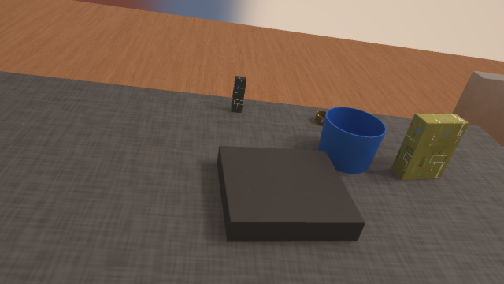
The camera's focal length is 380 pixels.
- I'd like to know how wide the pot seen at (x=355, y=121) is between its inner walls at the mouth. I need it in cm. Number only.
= 9.9
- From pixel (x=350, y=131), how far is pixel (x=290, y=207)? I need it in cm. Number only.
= 27.4
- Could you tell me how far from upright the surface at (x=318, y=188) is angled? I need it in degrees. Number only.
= 90
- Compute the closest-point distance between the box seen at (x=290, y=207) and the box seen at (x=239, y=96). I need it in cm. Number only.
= 17.6
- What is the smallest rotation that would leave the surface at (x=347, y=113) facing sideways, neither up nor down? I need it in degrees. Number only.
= 2
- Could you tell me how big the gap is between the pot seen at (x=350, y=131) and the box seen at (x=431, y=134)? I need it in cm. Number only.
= 3.4
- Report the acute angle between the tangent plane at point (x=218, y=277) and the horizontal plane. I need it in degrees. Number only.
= 0
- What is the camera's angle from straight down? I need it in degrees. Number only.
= 58
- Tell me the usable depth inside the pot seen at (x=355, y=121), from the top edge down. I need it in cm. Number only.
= 7.2
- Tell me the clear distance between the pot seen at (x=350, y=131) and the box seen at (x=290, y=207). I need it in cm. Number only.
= 1.4
